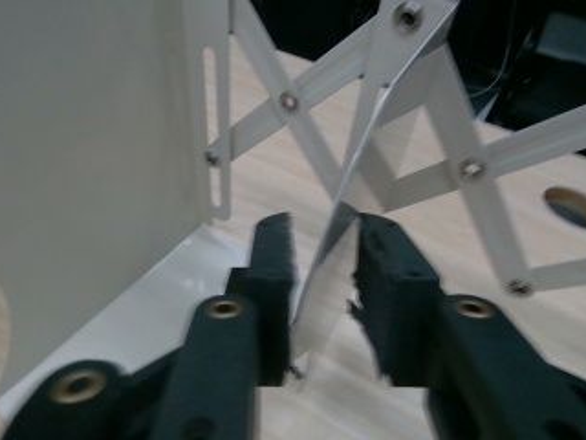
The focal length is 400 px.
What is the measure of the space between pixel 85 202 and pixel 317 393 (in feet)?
0.451

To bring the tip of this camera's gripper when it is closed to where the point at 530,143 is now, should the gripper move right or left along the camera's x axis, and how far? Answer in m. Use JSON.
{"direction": "right", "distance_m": 0.074}

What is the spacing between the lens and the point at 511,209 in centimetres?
29.9

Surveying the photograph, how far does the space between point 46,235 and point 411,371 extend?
15.3 centimetres

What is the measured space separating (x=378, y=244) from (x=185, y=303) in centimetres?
15.2

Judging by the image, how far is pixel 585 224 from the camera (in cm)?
29.7

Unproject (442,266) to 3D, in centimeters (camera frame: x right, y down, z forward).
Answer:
(9.4, 3.0, 25.2)

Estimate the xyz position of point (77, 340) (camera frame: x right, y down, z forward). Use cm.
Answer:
(-10.7, 5.9, 19.5)

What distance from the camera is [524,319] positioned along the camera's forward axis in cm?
22.9

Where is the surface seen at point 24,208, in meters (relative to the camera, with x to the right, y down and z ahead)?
(-0.103, -0.005, 0.150)

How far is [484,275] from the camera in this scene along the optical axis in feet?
0.820

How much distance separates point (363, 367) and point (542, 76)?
3.631 ft

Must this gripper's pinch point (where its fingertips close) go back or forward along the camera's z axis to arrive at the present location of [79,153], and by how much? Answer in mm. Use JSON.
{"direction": "forward", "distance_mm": 49}

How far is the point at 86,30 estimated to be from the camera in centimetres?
14.3

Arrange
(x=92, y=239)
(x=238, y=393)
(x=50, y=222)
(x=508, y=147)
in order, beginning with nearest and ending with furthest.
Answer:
(x=238, y=393)
(x=508, y=147)
(x=50, y=222)
(x=92, y=239)

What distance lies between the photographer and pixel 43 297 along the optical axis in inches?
6.80

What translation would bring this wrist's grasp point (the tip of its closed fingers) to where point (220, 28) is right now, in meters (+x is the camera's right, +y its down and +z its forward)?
(-0.037, -0.085, 0.051)

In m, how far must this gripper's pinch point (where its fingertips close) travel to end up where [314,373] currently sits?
0.107

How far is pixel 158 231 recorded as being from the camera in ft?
0.733

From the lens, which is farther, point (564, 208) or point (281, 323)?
point (564, 208)

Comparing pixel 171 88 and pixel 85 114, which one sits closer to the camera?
pixel 85 114

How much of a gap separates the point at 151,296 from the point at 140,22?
135mm

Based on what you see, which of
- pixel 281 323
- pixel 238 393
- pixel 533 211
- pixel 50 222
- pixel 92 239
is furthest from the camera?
pixel 533 211

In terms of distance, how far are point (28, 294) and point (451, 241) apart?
0.242m

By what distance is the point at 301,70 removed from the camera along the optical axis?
43.1cm

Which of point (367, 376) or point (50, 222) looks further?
point (367, 376)

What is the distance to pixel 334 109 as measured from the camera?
380mm
